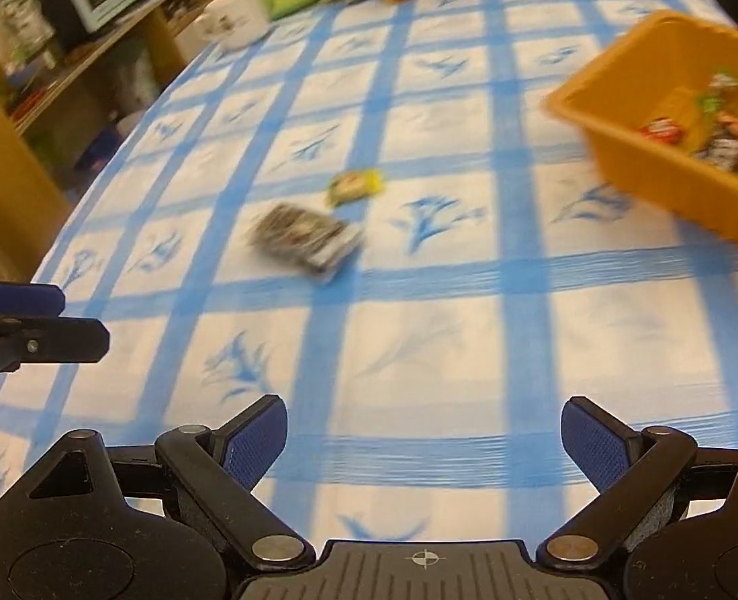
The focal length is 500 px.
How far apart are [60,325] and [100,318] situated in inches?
8.84

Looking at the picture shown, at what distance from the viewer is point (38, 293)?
22.9 centimetres

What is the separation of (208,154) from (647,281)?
430mm

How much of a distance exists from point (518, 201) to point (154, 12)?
125.6 cm

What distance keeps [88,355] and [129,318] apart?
189 millimetres

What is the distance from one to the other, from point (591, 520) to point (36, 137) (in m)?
1.536

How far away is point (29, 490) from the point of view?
6.5 centimetres

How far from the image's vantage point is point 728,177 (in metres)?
0.203

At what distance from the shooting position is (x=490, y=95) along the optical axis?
0.411m

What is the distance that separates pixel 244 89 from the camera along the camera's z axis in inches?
22.57

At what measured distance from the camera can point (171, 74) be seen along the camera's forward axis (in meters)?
1.258

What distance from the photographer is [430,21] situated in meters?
0.553

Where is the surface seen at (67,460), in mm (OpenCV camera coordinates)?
(-55, 29, 76)

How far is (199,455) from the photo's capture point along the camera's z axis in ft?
0.273

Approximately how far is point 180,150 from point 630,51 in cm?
46.2

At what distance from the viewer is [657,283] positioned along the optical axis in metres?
0.253

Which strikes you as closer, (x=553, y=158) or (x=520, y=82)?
(x=553, y=158)

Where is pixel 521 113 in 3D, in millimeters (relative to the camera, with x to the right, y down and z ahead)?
(124, -155, 382)

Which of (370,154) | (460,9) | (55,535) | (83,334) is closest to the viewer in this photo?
(55,535)

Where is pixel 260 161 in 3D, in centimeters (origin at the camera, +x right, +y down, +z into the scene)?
(-10.3, -12.7, 44.8)

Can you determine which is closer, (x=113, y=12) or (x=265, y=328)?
(x=265, y=328)

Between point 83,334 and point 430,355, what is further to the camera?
point 430,355

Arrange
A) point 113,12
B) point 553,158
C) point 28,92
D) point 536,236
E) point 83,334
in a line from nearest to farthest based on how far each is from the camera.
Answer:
1. point 83,334
2. point 536,236
3. point 553,158
4. point 28,92
5. point 113,12
